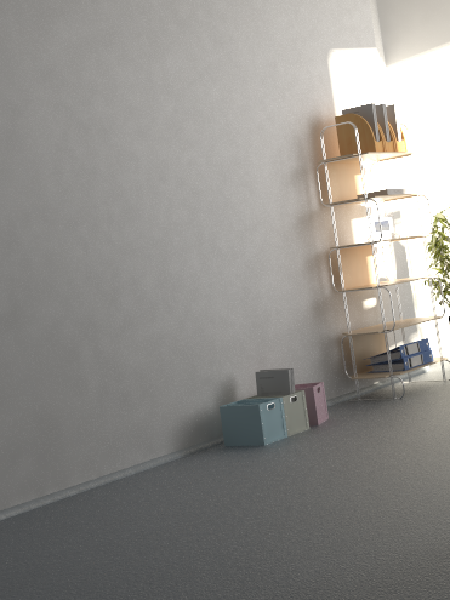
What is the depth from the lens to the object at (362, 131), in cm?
626.6
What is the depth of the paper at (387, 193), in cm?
637.5
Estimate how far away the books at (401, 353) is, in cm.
626.4
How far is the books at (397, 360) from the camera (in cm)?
625.6
